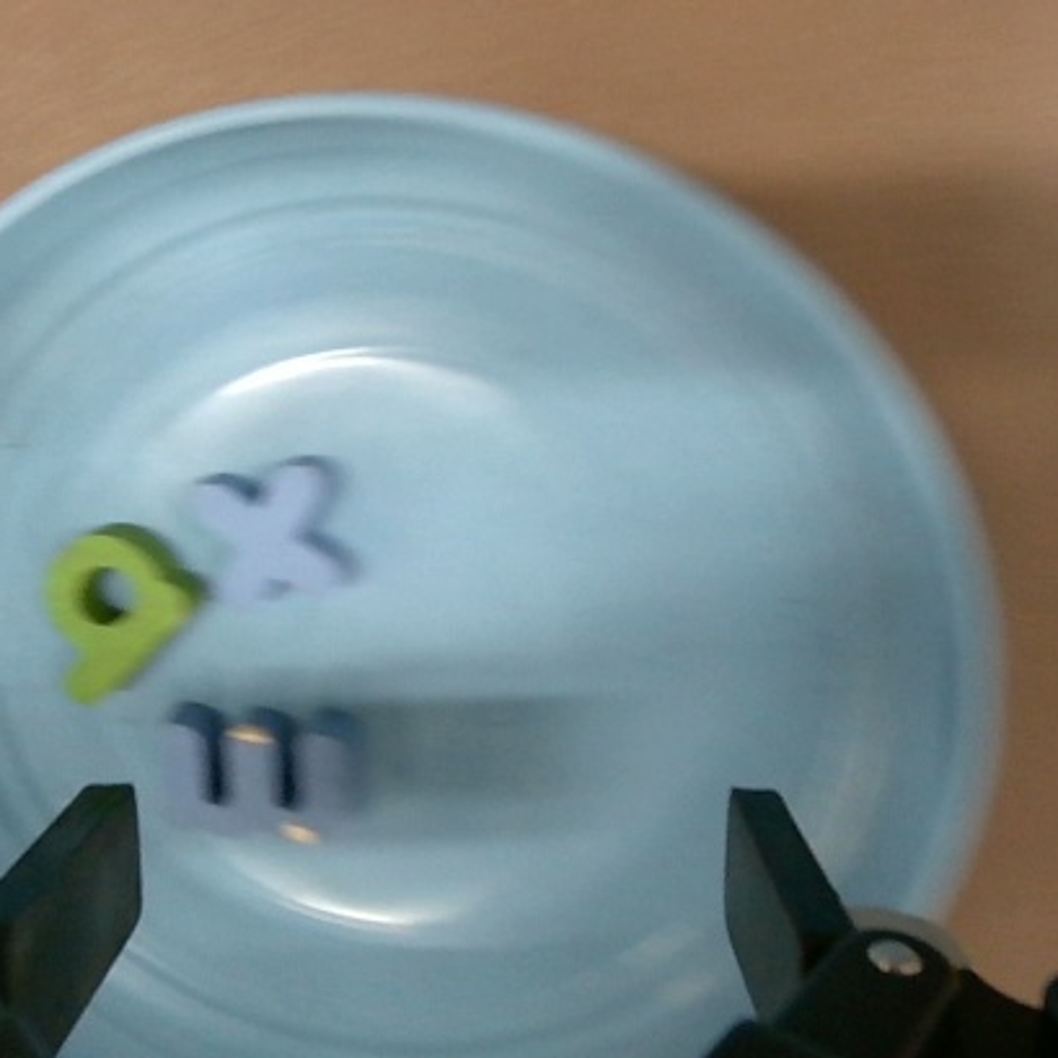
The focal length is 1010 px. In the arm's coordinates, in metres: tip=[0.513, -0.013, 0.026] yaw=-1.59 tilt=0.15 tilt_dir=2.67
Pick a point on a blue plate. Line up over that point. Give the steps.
Blue plate: pixel (694, 301)
Where the gripper would land: (449, 761)
Gap right in the image ≈ 0.043 m
Gap up in the image ≈ 0.087 m
Image right, in the arm's axes = (cos(yaw), sin(yaw)) = (cos(-1.59), sin(-1.59)) = (-0.019, -1.000)
Image up, in the arm's axes = (-sin(yaw), cos(yaw)) = (1.000, -0.019)
Move = gap right * image right + gap up * image up = 0.043 * (-0.019, -1.000) + 0.087 * (1.000, -0.019) = (0.086, -0.045) m
New position = tip + move = (0.513, -0.013) + (0.086, -0.045) = (0.599, -0.058) m
Length of the move = sqrt(0.086^2 + (-0.045)^2) = 0.097 m
Already lined up (within 0.02 m)? 0.097 >= 0.02, so no
